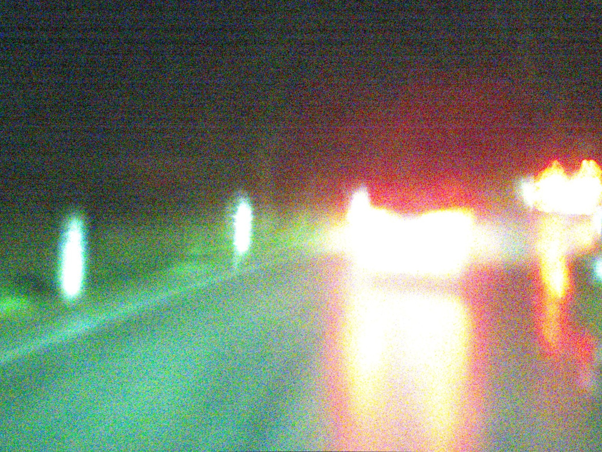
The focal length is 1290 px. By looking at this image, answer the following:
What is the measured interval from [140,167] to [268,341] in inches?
757

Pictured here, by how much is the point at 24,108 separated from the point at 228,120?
927cm

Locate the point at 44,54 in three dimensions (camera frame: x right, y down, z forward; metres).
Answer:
(-8.38, -5.56, 42.12)

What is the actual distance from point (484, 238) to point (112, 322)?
6.71 meters

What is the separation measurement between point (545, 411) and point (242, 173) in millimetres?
27449

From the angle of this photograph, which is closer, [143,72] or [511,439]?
[511,439]

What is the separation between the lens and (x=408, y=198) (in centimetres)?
1987

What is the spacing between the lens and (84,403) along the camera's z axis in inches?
372

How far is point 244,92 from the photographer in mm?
39570

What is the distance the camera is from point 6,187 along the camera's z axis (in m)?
34.2

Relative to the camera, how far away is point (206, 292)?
19.7 m

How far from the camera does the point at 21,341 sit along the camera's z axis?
13378 millimetres

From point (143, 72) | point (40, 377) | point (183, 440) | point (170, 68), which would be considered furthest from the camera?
point (143, 72)

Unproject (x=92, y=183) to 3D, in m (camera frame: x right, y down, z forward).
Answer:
(-5.24, -1.07, 32.41)

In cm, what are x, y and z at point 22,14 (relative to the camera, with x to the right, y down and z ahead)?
(-898, -676, 4160)

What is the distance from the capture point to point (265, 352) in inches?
490

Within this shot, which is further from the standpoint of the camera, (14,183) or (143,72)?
(143,72)

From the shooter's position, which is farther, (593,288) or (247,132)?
(247,132)

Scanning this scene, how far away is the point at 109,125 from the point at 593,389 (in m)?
28.2

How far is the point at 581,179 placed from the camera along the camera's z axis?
44149mm

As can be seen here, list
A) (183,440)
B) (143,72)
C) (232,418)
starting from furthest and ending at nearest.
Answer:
(143,72) → (232,418) → (183,440)

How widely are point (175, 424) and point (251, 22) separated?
1292 inches

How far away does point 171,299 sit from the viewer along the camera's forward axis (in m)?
17.5
